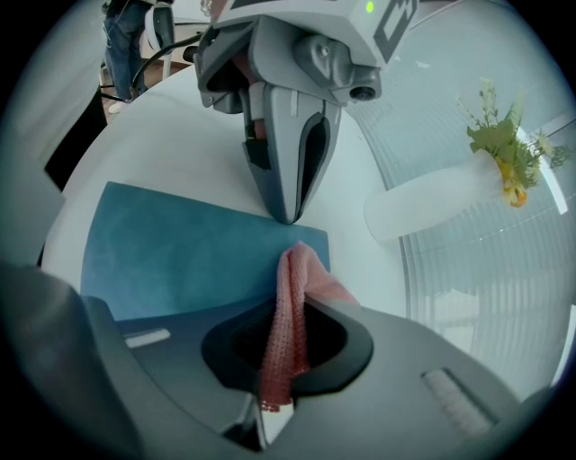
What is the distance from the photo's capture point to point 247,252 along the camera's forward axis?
106 millimetres

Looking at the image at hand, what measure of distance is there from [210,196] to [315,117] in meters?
0.104

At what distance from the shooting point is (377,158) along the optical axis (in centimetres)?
48.7

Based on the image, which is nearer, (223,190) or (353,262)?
(223,190)

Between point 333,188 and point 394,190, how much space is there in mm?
121

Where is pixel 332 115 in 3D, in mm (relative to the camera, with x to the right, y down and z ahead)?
(35, -93, 93)

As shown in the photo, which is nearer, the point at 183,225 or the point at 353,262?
the point at 183,225

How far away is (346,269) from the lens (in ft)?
0.592

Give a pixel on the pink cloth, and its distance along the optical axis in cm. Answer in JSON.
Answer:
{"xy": [294, 287], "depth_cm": 10.1}

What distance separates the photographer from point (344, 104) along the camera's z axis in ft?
0.299

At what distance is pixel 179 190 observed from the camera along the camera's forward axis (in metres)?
0.094

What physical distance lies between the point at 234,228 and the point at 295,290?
6.9 cm

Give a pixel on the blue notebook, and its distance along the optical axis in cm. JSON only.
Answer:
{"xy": [181, 261], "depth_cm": 7.7}

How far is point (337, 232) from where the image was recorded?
19.1 centimetres

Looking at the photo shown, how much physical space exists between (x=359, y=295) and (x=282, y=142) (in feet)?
0.712

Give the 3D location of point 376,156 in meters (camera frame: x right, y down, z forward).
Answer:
(0.368, -0.302, 0.492)

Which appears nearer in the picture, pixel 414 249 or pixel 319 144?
pixel 319 144

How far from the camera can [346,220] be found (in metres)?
0.212

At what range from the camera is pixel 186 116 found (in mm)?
110
